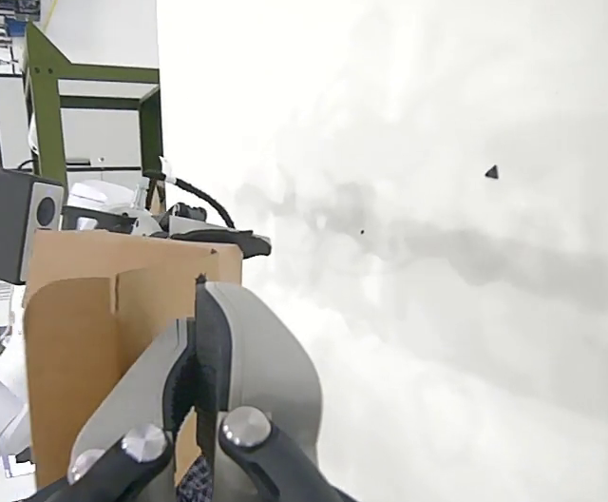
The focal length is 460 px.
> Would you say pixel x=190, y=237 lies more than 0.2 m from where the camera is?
Yes.
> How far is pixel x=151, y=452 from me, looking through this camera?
That's 7.1 cm.
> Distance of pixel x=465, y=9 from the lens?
Roughly 28.0 cm from the viewpoint.
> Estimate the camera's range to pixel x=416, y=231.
The camera is 32.6 cm from pixel x=416, y=231.
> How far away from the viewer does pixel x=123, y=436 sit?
The camera is 7.3 cm from pixel x=123, y=436.
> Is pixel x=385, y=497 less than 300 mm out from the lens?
No.
